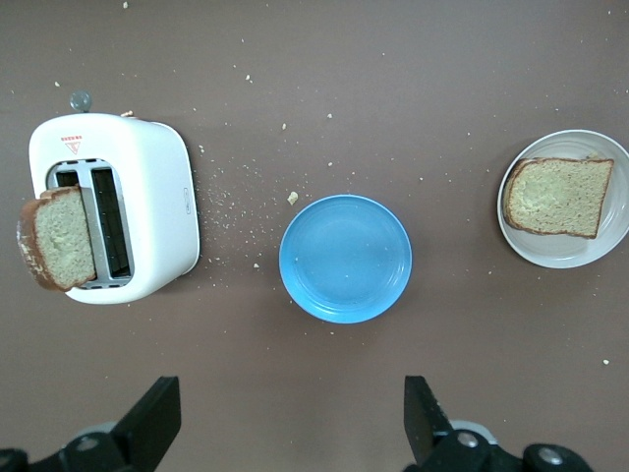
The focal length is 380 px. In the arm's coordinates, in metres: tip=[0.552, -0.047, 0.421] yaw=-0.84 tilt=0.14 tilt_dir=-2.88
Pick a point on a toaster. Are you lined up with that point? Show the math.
Toaster: at (128, 164)
Spot straight below the gripper: (328, 221)
Offset right in the picture ~ -0.216 m
Offset up in the picture ~ 0.093 m
Picture right, in the arm's axes = (cos(yaw), sin(yaw)) = (cos(-0.84), sin(-0.84)) = (0.667, -0.745)
Picture up, in the arm's axes = (-sin(yaw), cos(yaw)) = (0.745, 0.667)
Move = offset right * picture right + offset up * picture up = -0.216 * (0.667, -0.745) + 0.093 * (0.745, 0.667) = (-0.075, 0.223) m
New position = tip + move = (0.552, -0.047) + (-0.075, 0.223) = (0.477, 0.176) m
Distance to move = sqrt((-0.075)**2 + 0.223**2) = 0.235 m
Lined up (within 0.02 m)? 0.235 >= 0.02, so no
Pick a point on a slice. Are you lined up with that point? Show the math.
Slice: at (53, 235)
Spot straight below the gripper: (328, 221)
Offset right in the picture ~ -0.278 m
Offset up in the picture ~ 0.024 m (as if seen from straight overhead; perspective puts the point's pixel below the landing spot)
Picture right, in the arm's axes = (cos(yaw), sin(yaw)) = (cos(-0.84), sin(-0.84)) = (0.667, -0.745)
Picture up, in the arm's axes = (-sin(yaw), cos(yaw)) = (0.745, 0.667)
Move = offset right * picture right + offset up * picture up = -0.278 * (0.667, -0.745) + 0.024 * (0.745, 0.667) = (-0.168, 0.223) m
New position = tip + move = (0.552, -0.047) + (-0.168, 0.223) = (0.384, 0.176) m
Distance to move = sqrt((-0.168)**2 + 0.223**2) = 0.279 m
Lined up (within 0.02 m)? 0.279 >= 0.02, so no
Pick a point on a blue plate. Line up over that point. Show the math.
Blue plate: at (346, 256)
Spot straight below the gripper: (328, 221)
Offset right in the picture ~ 0.027 m
Offset up in the picture ~ -0.054 m
Picture right, in the arm's axes = (cos(yaw), sin(yaw)) = (cos(-0.84), sin(-0.84)) = (0.667, -0.745)
Picture up, in the arm's axes = (-sin(yaw), cos(yaw)) = (0.745, 0.667)
Move = offset right * picture right + offset up * picture up = 0.027 * (0.667, -0.745) + (-0.054) * (0.745, 0.667) = (-0.022, -0.056) m
New position = tip + move = (0.552, -0.047) + (-0.022, -0.056) = (0.530, -0.103) m
Distance to move = sqrt((-0.022)**2 + (-0.056)**2) = 0.060 m
Lined up before moving (within 0.02 m)? 0.060 >= 0.02, so no
